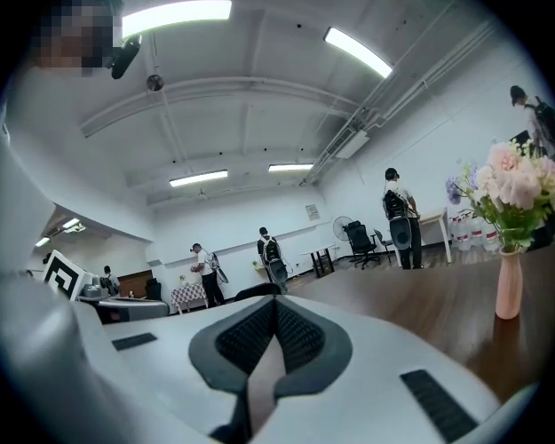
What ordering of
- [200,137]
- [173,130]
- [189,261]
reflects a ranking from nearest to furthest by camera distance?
[173,130] < [200,137] < [189,261]

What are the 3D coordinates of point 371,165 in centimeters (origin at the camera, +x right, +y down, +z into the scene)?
(228.2, -139.2, 276.4)

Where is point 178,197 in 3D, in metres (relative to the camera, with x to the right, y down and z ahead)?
(-2.577, -0.660, 3.047)

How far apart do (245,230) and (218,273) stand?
135.1 cm

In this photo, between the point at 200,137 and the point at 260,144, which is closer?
the point at 200,137

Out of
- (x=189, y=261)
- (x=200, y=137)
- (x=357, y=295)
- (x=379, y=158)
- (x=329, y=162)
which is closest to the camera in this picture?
(x=357, y=295)

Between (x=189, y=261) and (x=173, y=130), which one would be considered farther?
(x=189, y=261)

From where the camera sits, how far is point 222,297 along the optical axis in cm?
292.5

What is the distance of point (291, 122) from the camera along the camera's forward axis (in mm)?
2419

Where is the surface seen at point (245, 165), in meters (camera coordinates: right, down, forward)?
(-0.788, -1.399, 3.155)

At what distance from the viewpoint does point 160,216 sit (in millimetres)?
3070

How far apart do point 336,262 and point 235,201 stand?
3570 millimetres

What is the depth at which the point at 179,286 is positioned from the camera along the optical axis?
2.795 metres

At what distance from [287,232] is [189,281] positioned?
3.026m

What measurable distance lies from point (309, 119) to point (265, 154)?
1.263 m

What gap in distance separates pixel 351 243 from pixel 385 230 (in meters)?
0.912

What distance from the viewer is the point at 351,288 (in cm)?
55.0

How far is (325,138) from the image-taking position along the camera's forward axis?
3.100 metres

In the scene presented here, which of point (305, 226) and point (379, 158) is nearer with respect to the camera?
point (379, 158)

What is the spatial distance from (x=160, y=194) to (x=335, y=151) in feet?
14.765

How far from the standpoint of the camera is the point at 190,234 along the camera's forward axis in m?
3.224

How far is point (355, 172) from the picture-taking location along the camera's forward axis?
10.608 feet

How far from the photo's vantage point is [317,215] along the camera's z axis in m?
4.403
